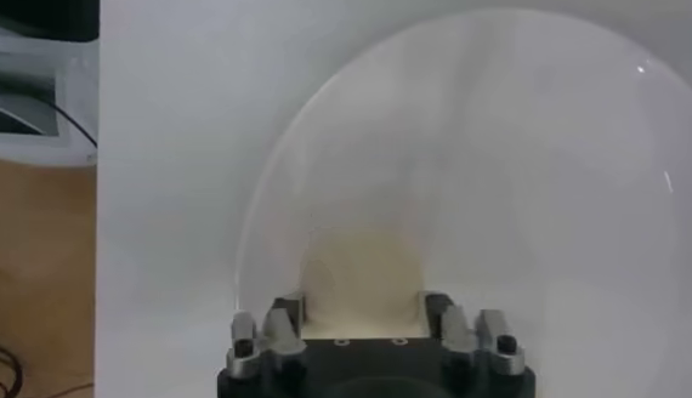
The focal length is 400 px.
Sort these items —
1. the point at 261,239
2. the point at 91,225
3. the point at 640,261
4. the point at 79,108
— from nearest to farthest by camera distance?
the point at 261,239
the point at 640,261
the point at 79,108
the point at 91,225

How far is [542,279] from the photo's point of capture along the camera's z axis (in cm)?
25.0

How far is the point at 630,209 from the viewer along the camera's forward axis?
25.3 centimetres

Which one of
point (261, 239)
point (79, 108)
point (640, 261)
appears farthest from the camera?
point (79, 108)

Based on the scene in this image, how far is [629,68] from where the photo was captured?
0.782ft

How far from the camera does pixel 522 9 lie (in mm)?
236

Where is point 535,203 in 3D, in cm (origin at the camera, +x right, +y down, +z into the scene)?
(11.8, 0.3, 24.9)

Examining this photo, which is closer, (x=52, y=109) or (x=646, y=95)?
(x=646, y=95)

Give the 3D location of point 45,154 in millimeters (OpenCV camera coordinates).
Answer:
(-569, -84, 748)

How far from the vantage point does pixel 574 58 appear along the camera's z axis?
238 mm

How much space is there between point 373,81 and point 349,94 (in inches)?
0.61

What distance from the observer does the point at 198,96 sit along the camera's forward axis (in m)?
0.23

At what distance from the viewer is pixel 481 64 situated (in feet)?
0.77

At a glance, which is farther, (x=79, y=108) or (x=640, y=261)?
(x=79, y=108)

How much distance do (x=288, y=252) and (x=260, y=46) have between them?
122 mm

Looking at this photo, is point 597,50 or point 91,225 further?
point 91,225

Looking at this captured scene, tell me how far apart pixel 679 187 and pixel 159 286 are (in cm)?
32.7

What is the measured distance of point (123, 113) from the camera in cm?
23.1

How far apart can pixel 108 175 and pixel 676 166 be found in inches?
13.61

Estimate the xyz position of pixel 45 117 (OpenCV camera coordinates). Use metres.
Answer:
(-0.543, -0.148, 0.715)

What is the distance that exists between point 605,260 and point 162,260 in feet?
0.90

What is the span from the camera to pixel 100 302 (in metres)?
0.23

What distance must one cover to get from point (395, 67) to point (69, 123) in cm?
71.8
